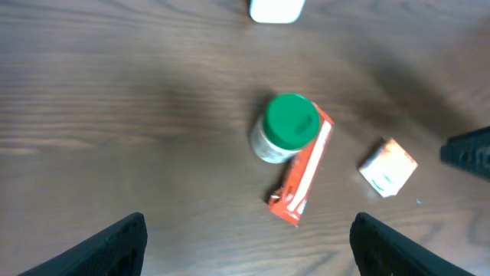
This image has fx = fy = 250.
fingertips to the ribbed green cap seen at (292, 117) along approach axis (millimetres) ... 196
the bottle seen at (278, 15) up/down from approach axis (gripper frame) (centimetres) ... 7.4 up
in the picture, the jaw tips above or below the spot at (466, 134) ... below
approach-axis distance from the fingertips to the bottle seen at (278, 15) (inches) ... 16.2
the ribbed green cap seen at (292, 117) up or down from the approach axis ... down
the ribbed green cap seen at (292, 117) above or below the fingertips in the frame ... above
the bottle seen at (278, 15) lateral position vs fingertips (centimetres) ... 5.4 to the right
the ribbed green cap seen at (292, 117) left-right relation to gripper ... right
